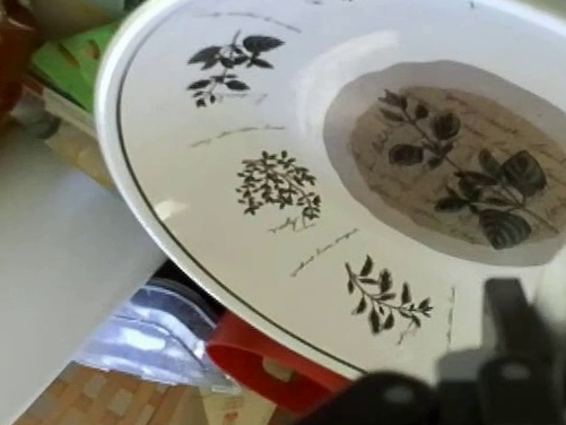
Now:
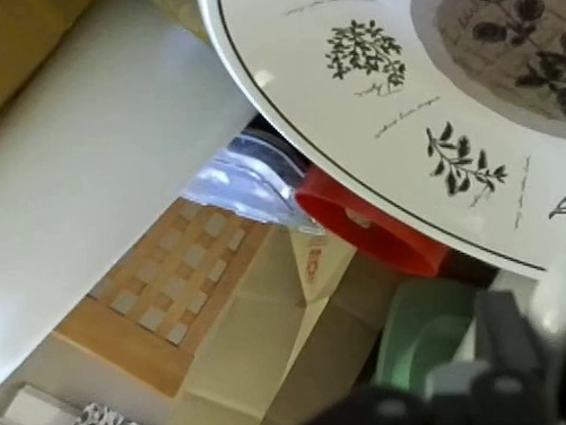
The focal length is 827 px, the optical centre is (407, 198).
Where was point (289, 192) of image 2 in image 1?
[201, 347]
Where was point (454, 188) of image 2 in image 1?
[378, 326]
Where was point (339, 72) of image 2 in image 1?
[251, 208]
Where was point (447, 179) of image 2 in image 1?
[370, 317]
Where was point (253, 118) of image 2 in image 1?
[160, 265]
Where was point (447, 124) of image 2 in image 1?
[367, 258]
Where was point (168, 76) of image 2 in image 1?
[65, 224]
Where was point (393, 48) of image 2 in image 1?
[307, 179]
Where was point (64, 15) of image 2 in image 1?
out of view
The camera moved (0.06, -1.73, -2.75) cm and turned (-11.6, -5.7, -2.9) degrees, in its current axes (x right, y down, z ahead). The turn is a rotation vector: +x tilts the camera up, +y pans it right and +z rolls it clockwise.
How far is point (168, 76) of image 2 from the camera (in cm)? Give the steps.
Same point in image 1: (65, 224)
Lens distortion: small
Corrected for the turn = (65, 224) rotated by (11.6, 5.7, 2.9) degrees = (157, 42)
Disparity in y = 42 - 76 = -34 px
Pixels from centre = 42 - 198 = -156 px
Depth = (focal length * move down - pixels from centre * move ahead) / disparity = (827 * (-1.73) - (-156) * (-2.75)) / (-34) = (-1430.71 - 429) / (-34) = -1859.71 / (-34) = 54.7 cm
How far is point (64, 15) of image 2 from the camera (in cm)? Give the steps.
Same point in image 1: out of view, so can't triangulate
Depth ≈ 52.6 cm
